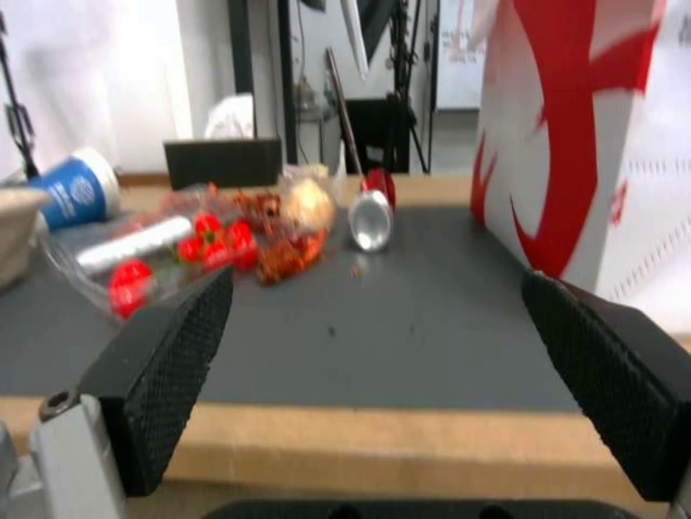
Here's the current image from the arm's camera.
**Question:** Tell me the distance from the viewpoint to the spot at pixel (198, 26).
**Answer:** About 834 mm from the camera.

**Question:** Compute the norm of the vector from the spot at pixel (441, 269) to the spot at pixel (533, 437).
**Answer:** About 194 mm, straight-line.

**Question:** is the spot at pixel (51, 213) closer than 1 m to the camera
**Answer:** Yep

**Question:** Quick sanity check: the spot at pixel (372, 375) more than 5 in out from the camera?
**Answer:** Yep

